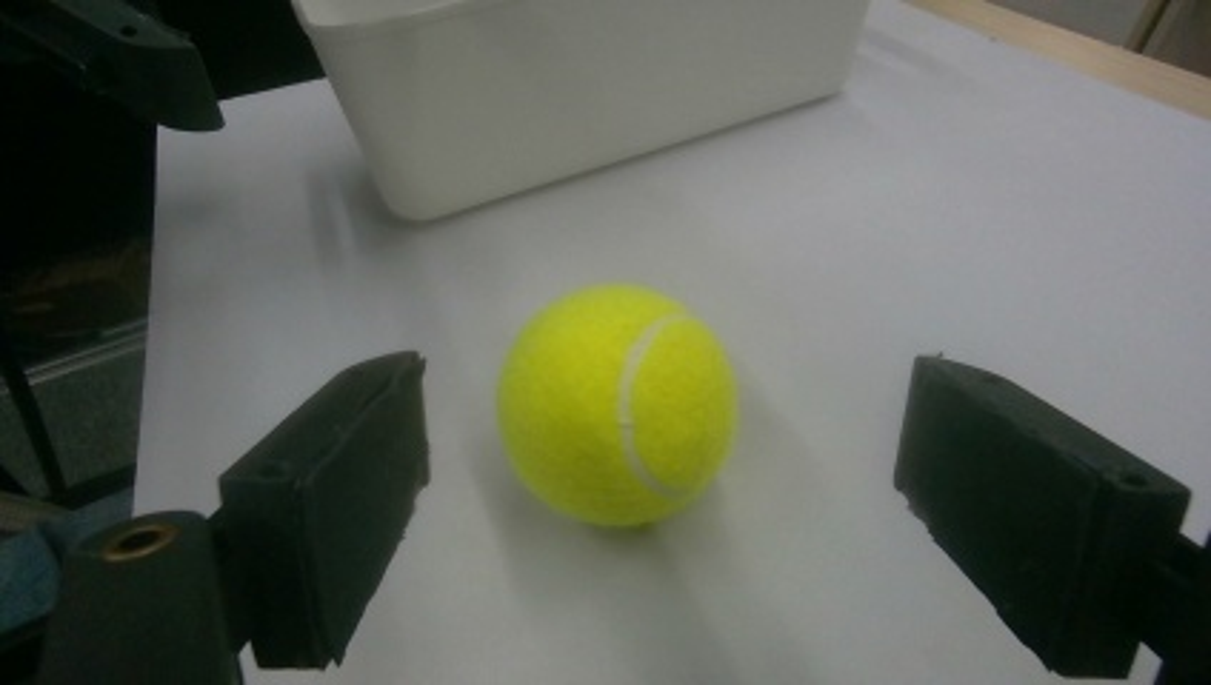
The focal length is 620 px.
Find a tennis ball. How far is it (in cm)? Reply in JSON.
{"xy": [615, 392], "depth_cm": 14.4}
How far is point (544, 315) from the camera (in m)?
0.167
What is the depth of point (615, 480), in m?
0.148
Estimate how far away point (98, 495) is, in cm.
34.6
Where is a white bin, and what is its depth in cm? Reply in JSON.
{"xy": [501, 92], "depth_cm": 26.3}
